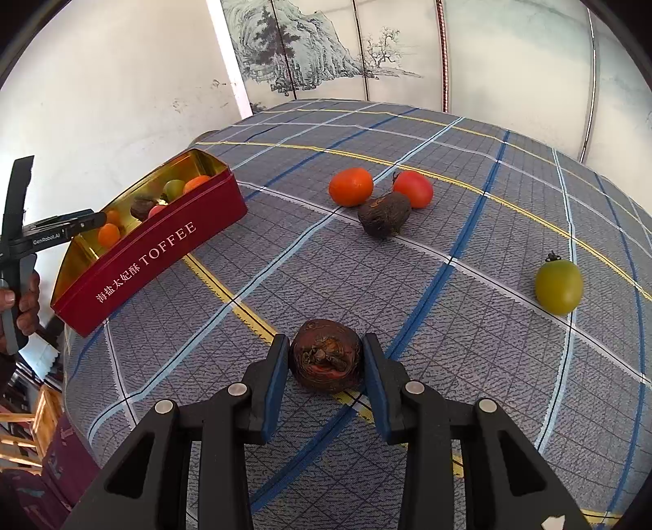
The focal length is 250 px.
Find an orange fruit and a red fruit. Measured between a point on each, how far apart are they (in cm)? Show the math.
Orange fruit: pixel (351, 186), depth ~ 18.9 cm
Red fruit: pixel (413, 188), depth ~ 18.0 cm
Gap across the image ~ 4.9 cm
Depth gap = 18.9 - 18.0 = 0.9 cm
Distance = sqrt(gap across the image**2 + depth gap**2) = sqrt(4.9**2 + 0.9**2) = 5.0 cm
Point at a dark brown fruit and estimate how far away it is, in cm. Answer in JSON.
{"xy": [327, 355], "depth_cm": 10.7}
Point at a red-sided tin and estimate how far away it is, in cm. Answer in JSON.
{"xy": [163, 253], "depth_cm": 19.0}
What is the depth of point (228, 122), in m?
1.507
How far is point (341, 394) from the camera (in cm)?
11.3
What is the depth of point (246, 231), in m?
0.211
